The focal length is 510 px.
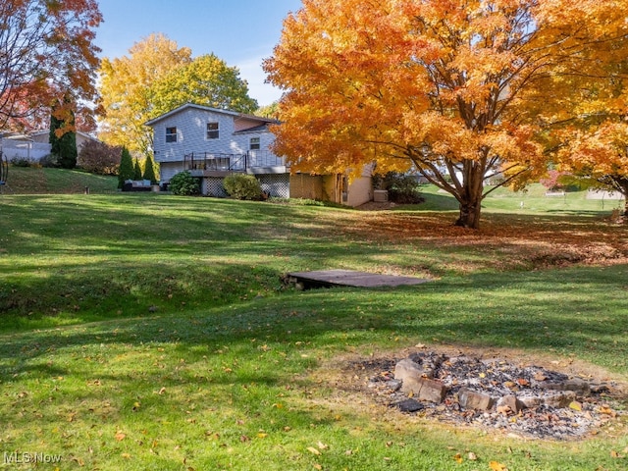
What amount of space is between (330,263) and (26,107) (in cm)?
1345

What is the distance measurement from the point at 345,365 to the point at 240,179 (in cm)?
2420

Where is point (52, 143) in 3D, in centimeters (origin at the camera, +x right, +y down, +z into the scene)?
(-1912, -671, 3759)

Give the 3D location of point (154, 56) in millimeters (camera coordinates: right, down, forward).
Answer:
(-14957, -16797, 48219)

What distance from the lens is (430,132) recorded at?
608 inches

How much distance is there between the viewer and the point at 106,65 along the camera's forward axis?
43125mm

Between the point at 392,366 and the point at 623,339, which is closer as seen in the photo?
the point at 392,366

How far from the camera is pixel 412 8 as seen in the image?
15219 millimetres

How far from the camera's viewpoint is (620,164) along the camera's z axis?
51.2ft

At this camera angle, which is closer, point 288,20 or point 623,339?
point 623,339

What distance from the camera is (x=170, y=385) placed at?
4.44 meters

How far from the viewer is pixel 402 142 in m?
16.7

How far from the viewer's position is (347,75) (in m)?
15.9

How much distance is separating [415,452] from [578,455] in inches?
41.1

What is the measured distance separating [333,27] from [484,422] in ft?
48.2

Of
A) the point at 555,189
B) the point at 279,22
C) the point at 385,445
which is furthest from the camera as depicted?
the point at 555,189

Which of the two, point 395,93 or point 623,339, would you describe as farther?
point 395,93

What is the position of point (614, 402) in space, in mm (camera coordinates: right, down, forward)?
(2429, 1351, 4152)

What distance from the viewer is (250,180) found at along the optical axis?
2856cm

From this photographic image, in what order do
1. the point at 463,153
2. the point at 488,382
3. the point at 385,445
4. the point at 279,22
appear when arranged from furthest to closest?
1. the point at 279,22
2. the point at 463,153
3. the point at 488,382
4. the point at 385,445

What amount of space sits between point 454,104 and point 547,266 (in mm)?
7217

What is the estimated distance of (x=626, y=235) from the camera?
2064 centimetres

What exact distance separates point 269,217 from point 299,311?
14069 mm
